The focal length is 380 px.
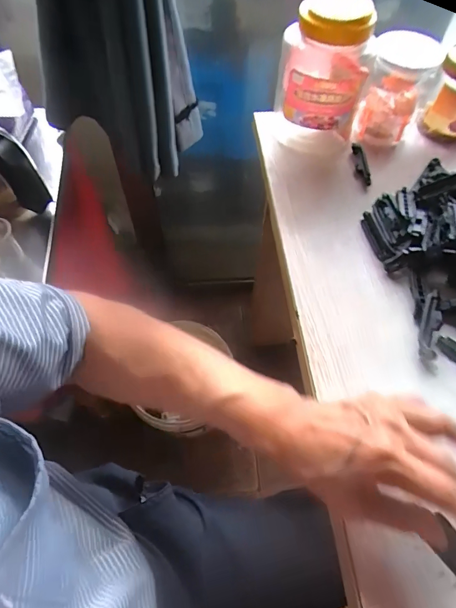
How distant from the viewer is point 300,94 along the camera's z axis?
45.9 cm

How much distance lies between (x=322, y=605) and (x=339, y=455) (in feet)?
1.233

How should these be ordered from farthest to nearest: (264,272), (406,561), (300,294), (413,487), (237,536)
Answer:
(264,272), (237,536), (300,294), (406,561), (413,487)

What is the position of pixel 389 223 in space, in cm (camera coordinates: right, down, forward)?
(19.2, -9.5, 45.0)

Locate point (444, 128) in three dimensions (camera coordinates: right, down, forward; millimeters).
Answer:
(310, -250, 537)

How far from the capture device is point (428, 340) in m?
0.378

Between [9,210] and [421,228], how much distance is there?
539mm

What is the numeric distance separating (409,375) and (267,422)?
16.8 centimetres

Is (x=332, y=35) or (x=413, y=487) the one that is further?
(x=332, y=35)

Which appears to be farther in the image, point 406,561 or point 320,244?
point 320,244

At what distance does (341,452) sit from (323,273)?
222 mm

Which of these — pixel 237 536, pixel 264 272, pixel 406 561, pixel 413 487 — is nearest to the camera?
pixel 413 487

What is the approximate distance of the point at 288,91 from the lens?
1.533 ft

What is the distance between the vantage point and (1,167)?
19.14 inches

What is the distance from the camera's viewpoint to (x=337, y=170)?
0.515 m

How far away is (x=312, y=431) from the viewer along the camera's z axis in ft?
0.938

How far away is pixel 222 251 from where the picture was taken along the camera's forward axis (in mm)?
1411

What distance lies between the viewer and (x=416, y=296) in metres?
0.405

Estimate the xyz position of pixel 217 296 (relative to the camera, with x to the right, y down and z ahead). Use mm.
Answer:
(-36, -25, 1278)

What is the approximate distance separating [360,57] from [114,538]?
1.883ft

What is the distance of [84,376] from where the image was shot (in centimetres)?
35.5

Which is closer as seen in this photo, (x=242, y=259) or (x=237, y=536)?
(x=237, y=536)

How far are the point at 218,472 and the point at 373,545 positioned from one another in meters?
0.773
